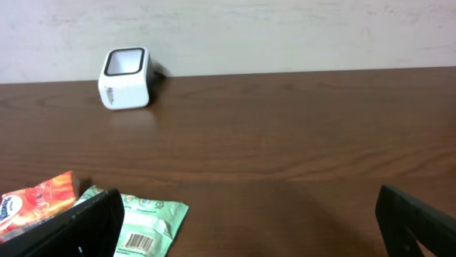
<question>For the white barcode scanner, what's the left/right correction for the gripper, in centimetres?</question>
<answer>Left 22.5cm</answer>
<question>move needed by the fingertips to reach the teal packet @ (154, 216), gripper frame
Measure in centimetres.</question>
<answer>Left 9.4cm, down 12.5cm, forward 11.7cm</answer>
<question>left or right for the orange packet @ (32, 204)</question>
<answer>Left</answer>
